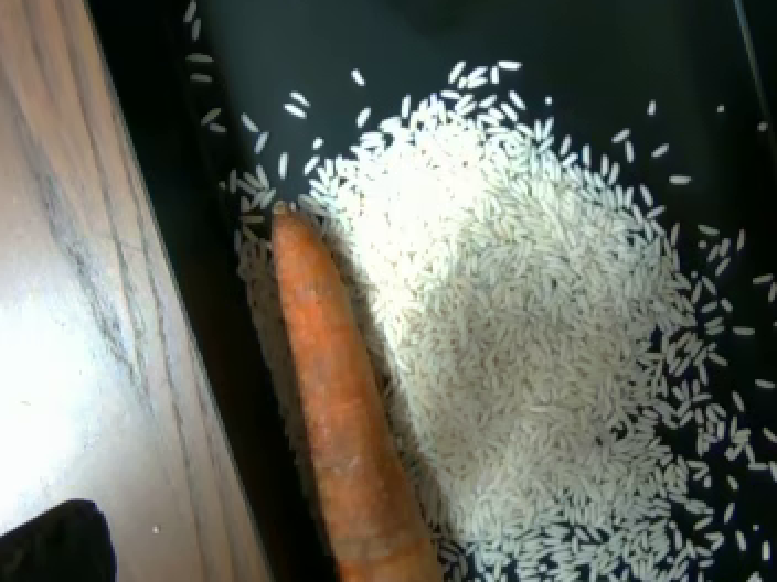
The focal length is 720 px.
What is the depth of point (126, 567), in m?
0.205
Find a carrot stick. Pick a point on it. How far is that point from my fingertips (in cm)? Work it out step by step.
Where the fingertips would meet: at (436, 537), depth ~ 9.5 cm
Carrot stick: at (389, 572), depth ~ 18.6 cm
Ahead = object depth - fingertip depth = 18.6 - 9.5 = 9.1 cm
Right of the fingertips ~ -1.3 cm
Down from the fingertips ~ 4.1 cm
Distance = sqrt(ahead**2 + right**2 + down**2) = sqrt(9.1**2 + (-1.3)**2 + 4.1**2) = 10.1 cm
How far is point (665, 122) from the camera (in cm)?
21.6
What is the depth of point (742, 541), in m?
0.228
